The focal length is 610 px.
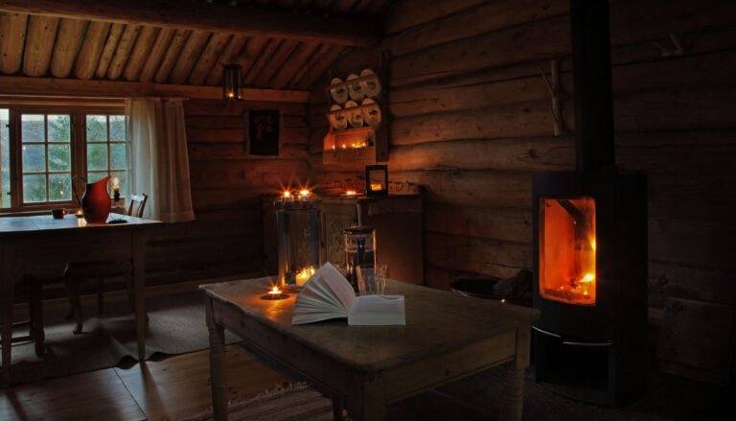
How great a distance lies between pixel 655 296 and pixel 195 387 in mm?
2854

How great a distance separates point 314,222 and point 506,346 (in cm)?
93

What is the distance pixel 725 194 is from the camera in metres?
3.37

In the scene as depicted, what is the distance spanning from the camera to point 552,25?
169 inches

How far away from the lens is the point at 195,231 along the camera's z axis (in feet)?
22.0

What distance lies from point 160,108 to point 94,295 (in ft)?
6.56

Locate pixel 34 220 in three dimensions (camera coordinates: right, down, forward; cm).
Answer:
(-253, 7, 459)

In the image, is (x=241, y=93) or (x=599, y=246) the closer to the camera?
(x=599, y=246)

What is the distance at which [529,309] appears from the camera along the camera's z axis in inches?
81.4

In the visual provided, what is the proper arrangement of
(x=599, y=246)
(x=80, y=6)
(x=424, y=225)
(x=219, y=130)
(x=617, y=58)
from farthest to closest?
(x=219, y=130) → (x=424, y=225) → (x=80, y=6) → (x=617, y=58) → (x=599, y=246)

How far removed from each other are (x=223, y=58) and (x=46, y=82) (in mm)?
1696

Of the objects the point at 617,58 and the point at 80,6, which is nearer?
the point at 617,58

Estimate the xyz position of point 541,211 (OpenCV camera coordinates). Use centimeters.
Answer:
(99, 1, 344)

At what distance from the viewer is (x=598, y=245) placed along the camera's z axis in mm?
3105

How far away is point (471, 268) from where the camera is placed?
5.12 meters

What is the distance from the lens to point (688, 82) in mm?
3514

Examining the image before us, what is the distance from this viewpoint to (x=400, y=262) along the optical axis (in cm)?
543

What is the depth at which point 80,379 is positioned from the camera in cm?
381

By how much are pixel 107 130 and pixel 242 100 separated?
1478mm

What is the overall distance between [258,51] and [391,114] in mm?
1634

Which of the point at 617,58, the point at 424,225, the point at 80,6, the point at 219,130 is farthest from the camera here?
the point at 219,130

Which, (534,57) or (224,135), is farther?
(224,135)

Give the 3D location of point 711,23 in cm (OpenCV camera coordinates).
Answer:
(192, -104, 338)
